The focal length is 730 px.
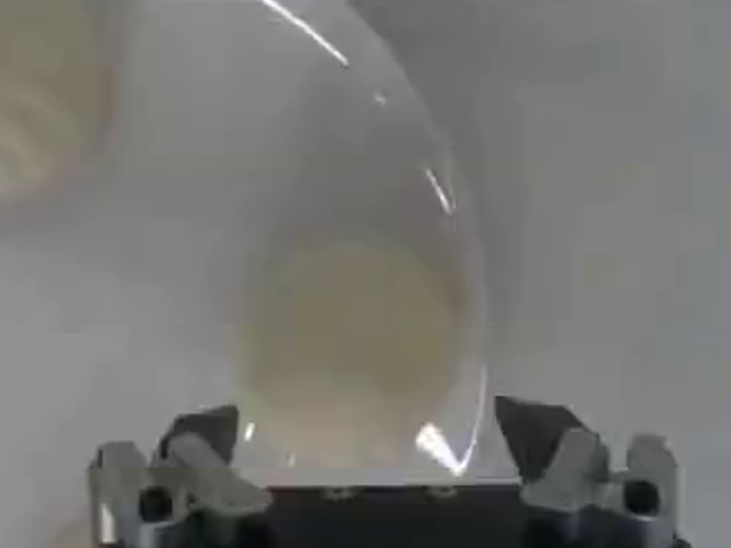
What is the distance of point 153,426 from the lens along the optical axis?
25.0 cm

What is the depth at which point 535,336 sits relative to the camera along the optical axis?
0.297m

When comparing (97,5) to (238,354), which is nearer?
(97,5)

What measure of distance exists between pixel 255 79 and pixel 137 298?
0.083m

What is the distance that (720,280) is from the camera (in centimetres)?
32.4

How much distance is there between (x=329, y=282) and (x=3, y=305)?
108mm

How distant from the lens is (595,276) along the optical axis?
0.304 metres

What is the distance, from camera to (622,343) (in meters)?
0.311

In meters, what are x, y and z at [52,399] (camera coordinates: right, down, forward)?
(-0.104, 0.041, 0.239)

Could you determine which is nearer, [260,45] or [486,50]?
[260,45]

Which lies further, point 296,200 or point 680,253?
point 680,253

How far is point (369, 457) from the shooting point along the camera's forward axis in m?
0.274

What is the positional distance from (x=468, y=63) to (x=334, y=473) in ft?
0.527

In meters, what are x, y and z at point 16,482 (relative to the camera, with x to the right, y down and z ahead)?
(-0.116, 0.069, 0.238)

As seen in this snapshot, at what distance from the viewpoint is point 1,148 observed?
0.221m

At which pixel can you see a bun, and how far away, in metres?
(354, 347), 0.268 metres

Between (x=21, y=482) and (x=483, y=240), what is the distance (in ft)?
0.608

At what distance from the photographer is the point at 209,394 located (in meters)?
0.255
